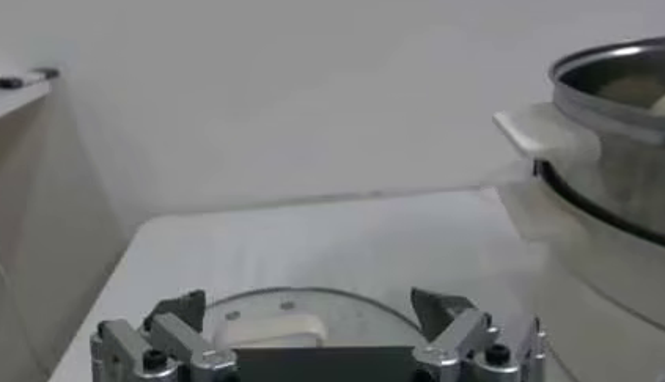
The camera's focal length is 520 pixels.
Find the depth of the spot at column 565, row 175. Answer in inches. 14.6in
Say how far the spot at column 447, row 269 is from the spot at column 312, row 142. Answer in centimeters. 25.8cm
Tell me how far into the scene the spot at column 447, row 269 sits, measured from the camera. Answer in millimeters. 565mm
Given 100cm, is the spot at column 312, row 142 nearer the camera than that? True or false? True
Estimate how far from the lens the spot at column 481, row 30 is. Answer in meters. 0.663m
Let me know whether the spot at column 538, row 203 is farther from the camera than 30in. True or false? False
